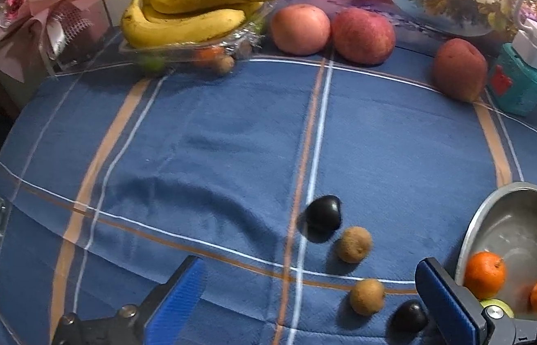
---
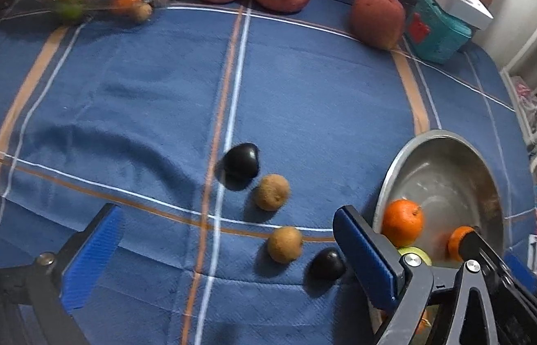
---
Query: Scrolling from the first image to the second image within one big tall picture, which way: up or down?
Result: down
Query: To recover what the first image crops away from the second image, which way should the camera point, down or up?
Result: down
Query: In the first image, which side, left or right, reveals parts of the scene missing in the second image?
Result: left
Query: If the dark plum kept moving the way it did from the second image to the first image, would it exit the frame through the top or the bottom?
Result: the bottom
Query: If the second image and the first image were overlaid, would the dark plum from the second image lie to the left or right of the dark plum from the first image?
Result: left
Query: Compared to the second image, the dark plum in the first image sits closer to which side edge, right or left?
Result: right
